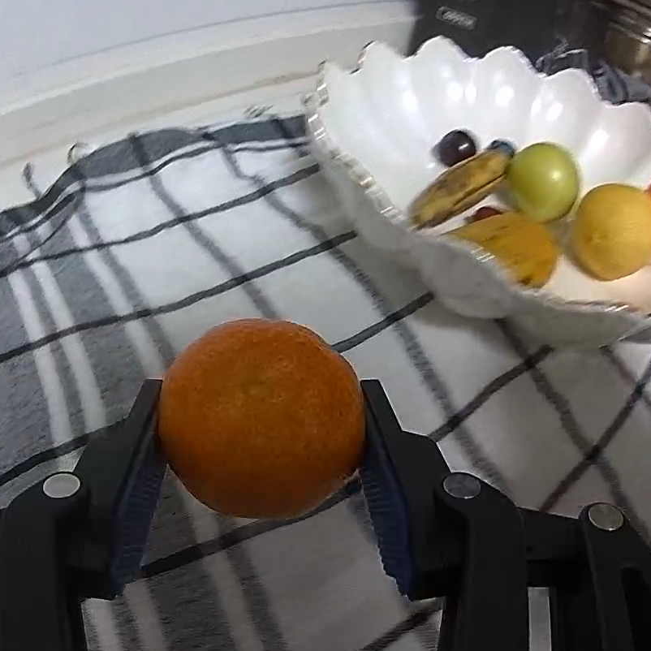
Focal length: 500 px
(1) Depth comparison between the black knife block and the large orange at x=259, y=411: which is farther?
Solution: the black knife block
(2) Depth comparison between the checked cloth and the bowl: which is farther?
Solution: the bowl
(3) Work out how far the large orange at x=259, y=411 is from the bowl at x=377, y=118. I need it in cm. Roughly is fine. Spell it out.
Solution: twenty-eight centimetres
(4) teleop here, will the large orange at x=259, y=411 fit between the pads at 10 centimetres open? True or false?
Solution: true
(5) distance from the black knife block at x=507, y=4 to the checked cloth at x=255, y=642? I need it in cm. Roughly is fine. Spell it out.
Solution: fifty centimetres
